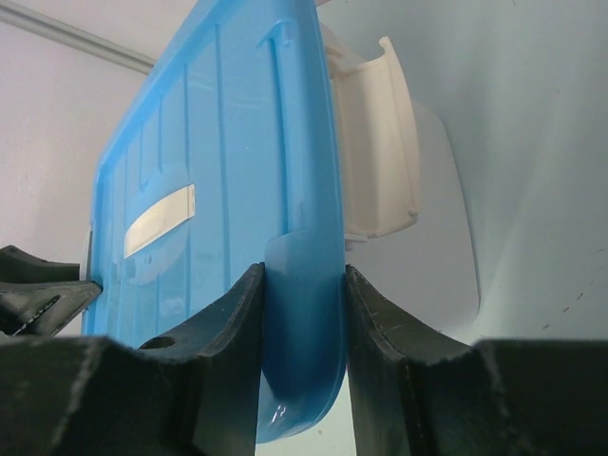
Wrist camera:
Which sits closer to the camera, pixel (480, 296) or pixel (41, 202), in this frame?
Pixel (480, 296) is nearer.

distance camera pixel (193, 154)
The camera is 20.7 cm from pixel (193, 154).

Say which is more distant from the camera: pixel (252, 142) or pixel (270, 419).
I think pixel (252, 142).

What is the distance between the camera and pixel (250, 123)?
Somewhere near 16.5 cm.

